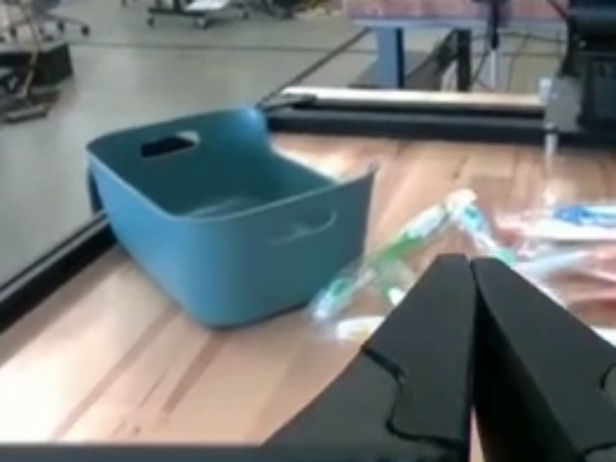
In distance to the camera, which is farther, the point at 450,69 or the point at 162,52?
the point at 162,52

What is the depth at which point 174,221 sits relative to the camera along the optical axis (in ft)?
1.469

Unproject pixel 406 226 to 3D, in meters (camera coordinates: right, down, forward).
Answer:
(0.076, -0.004, 0.578)

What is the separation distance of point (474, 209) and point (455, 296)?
1.710ft

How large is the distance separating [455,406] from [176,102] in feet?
14.472

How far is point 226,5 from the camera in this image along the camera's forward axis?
19.163 feet

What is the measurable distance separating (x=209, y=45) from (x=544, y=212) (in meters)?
5.033

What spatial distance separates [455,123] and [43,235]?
2355 millimetres

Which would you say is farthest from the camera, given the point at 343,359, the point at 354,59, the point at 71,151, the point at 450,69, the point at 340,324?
the point at 354,59

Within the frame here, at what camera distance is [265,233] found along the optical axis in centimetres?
45.0

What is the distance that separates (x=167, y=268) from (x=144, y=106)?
3.950 metres

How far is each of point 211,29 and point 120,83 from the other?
3.832 feet

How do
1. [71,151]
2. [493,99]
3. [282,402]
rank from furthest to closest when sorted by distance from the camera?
1. [71,151]
2. [493,99]
3. [282,402]

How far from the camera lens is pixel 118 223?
22.00 inches

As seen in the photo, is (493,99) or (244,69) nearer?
(493,99)

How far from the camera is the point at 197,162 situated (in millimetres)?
627

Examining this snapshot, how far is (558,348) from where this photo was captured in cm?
7.4

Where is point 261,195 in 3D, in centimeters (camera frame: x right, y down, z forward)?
(-3.6, -2.9, 63.2)

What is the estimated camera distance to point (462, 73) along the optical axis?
2.791 meters

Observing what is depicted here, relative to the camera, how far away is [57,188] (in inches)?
129.94

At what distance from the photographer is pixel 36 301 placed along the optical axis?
526mm

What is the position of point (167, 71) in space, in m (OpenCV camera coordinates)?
(-0.898, -1.040, 5.016)

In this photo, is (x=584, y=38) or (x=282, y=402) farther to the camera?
(x=584, y=38)
